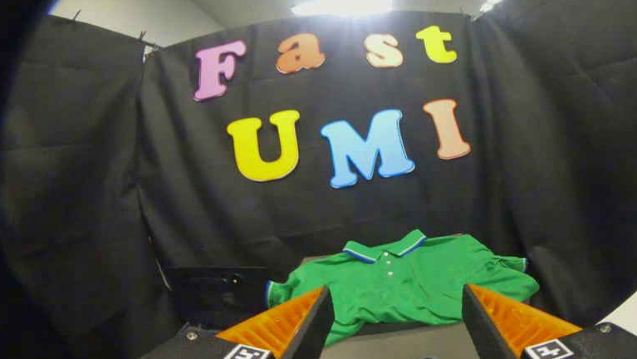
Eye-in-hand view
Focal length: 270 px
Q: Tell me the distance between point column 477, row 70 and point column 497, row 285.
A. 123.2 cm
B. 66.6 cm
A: A.
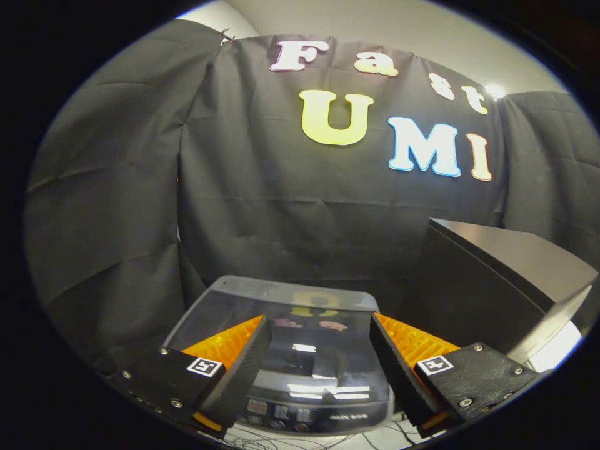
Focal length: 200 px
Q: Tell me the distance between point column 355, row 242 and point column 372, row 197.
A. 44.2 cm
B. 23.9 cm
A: B.
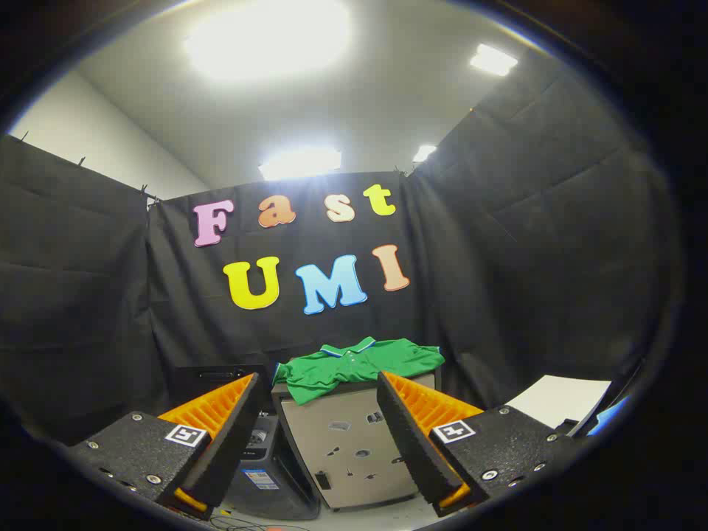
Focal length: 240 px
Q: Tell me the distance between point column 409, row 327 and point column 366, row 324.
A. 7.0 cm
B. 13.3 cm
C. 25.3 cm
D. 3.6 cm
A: C.
